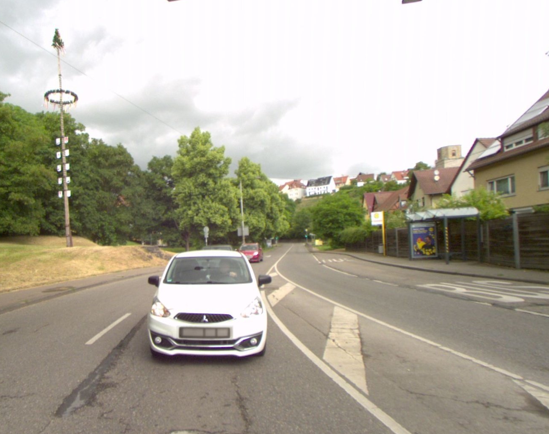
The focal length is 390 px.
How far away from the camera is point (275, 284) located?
15793mm

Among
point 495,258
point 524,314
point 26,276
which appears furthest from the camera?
point 495,258

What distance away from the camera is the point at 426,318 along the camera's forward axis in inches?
364

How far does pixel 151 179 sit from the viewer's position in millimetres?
64107

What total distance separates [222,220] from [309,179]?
33.6ft

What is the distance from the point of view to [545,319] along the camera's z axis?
929 cm

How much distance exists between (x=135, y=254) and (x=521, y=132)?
27901mm

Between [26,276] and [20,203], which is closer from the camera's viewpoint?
[26,276]

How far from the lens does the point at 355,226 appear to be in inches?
2047

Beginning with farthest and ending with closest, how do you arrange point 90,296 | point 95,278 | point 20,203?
point 20,203 → point 95,278 → point 90,296

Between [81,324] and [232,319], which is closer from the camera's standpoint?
[232,319]

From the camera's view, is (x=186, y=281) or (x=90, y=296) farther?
(x=90, y=296)

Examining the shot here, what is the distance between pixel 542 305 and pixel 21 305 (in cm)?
1289

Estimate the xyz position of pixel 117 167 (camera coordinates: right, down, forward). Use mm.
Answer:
(-24851, -7983, 57204)

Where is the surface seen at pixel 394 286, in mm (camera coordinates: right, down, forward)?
(3989, 2557, 15286)

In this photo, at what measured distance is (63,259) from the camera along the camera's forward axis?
21480 mm

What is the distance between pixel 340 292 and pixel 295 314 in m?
4.52

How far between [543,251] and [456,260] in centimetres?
819

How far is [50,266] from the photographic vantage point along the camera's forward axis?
1814 cm

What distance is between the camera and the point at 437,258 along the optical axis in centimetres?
2587

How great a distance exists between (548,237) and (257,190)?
149ft

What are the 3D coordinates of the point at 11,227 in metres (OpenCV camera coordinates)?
(-28.65, 0.83, 36.48)

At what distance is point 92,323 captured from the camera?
7756 millimetres
